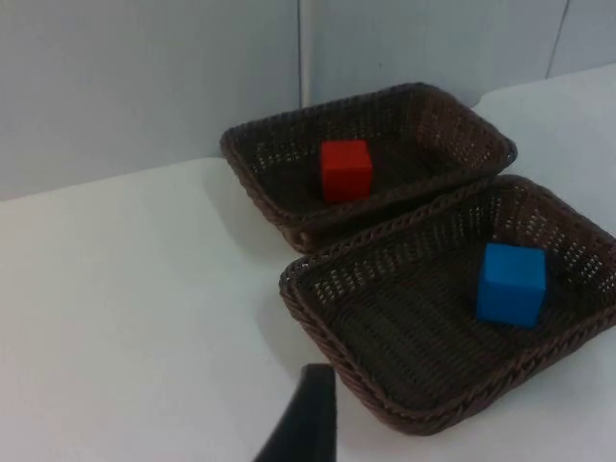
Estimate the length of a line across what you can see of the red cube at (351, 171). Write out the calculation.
Actual size ~ 5.3 cm
Edges: (321, 171), (372, 171)
Apparent size = 372 - 321 = 51 px
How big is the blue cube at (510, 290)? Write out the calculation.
Actual size ~ 6.9 cm
Edges: (507, 323), (516, 246)
Apparent size = sqrt((516 - 507)**2 + (323 - 246)**2) = 78 px
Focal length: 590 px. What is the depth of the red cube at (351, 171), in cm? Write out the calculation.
Depth = focal length * actual size / apparent size = 590 * 5.3 / 51 = 61.3 cm
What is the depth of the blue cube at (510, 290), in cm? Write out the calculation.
Depth = focal length * actual size / apparent size = 590 * 6.9 / 78 = 52.2 cm
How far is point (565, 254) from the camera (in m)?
0.573
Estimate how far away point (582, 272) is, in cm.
56.0
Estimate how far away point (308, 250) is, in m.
0.608
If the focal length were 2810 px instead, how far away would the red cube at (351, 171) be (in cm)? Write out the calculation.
Depth = focal length * actual size / apparent size = 2810 * 5.3 / 51 = 292.0 cm
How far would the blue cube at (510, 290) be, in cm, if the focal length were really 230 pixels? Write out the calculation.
Depth = focal length * actual size / apparent size = 230 * 6.9 / 78 = 20.3 cm
